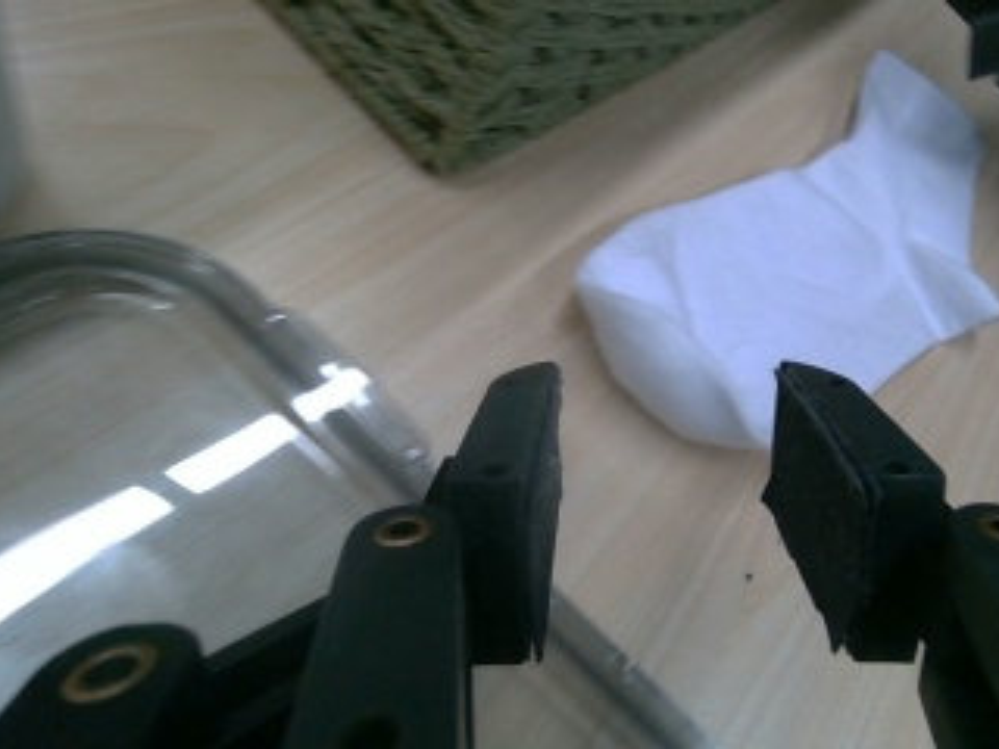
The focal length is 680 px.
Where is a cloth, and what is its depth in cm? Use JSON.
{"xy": [807, 269], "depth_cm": 22.9}
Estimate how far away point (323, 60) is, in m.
0.171
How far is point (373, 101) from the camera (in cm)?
16.9
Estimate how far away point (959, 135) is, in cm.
31.4
